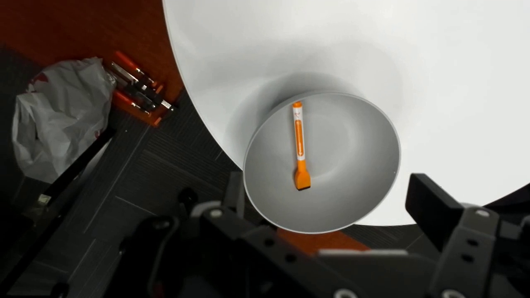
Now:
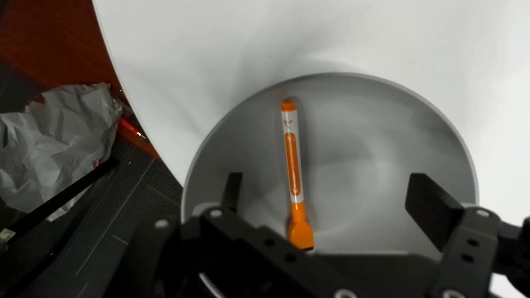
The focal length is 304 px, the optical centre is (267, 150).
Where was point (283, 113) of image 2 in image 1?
[294, 109]
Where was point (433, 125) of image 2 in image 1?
[380, 113]
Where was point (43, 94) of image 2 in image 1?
[44, 72]
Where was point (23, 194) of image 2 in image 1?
[37, 164]
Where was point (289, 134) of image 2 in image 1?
[297, 120]
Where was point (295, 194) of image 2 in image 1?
[300, 155]
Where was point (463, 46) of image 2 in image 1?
[400, 60]
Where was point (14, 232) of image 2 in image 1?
[50, 197]
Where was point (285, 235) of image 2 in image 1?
[294, 179]
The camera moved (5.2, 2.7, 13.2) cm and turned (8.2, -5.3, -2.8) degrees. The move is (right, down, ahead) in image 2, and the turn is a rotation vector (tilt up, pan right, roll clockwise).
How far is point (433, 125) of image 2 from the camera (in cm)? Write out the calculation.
Same point in image 1: (380, 113)
Lens distortion: small
Corrected for the turn = (380, 113) rotated by (-8.2, 5.3, 2.8) degrees = (413, 163)
Shift in y = 163 - 125 = 38 px
Pixels from centre = 163 - 150 = 13 px
Depth = (focal length * move down - pixels from centre * move ahead) / shift = (304 * 2.7 - 13 * 13.2) / 38 = (820.8 - 171.6) / 38 = 649.2 / 38 = 17.1 cm
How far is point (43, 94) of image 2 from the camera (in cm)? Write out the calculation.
Same point in image 1: (44, 72)
Lens distortion: small
Corrected for the turn = (44, 72) rotated by (-8.2, 5.3, 2.8) degrees = (92, 111)
Shift in x = 92 - 43 = 49 px
Pixels from centre = 92 - 267 = -175 px
Depth = (focal length * move right - pixels from centre * move ahead) / shift = (304 * 5.2 - (-175) * 13.2) / 49 = (1580.8 - (-2310)) / 49 = 3890.8 / 49 = 79.4 cm
